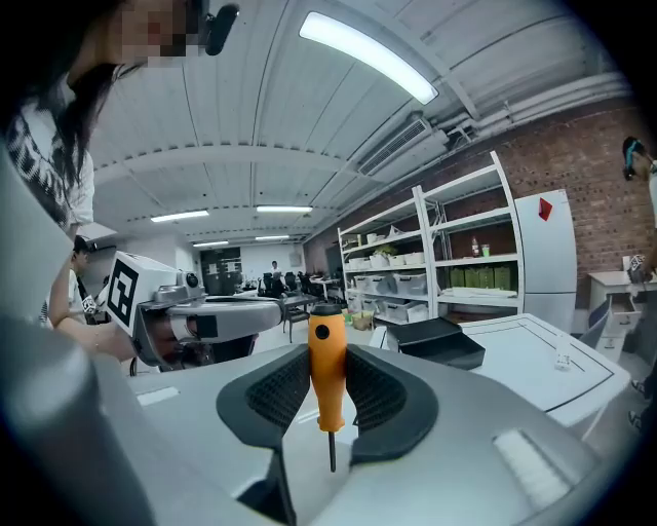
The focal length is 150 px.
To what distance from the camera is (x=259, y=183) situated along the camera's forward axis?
2.627m

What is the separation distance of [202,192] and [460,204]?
14.328 feet

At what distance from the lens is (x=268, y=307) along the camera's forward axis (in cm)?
13.9

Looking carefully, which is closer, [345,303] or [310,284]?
[345,303]

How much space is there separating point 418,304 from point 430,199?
1.527 meters

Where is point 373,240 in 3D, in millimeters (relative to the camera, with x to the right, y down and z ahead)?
(803, -430, 2654)

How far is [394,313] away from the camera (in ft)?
7.213

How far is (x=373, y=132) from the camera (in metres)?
1.726

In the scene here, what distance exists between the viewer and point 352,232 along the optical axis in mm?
3318

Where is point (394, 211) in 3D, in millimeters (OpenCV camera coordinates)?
(1004, -812, 2148)

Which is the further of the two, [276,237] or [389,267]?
[276,237]

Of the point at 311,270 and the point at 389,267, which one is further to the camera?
the point at 311,270

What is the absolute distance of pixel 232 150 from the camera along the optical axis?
1.590 meters

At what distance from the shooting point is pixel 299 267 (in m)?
5.441

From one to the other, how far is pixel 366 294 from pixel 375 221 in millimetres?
1364

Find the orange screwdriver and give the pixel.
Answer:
(329, 365)

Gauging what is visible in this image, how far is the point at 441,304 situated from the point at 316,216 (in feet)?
13.502

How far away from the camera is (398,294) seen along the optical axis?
2101 mm
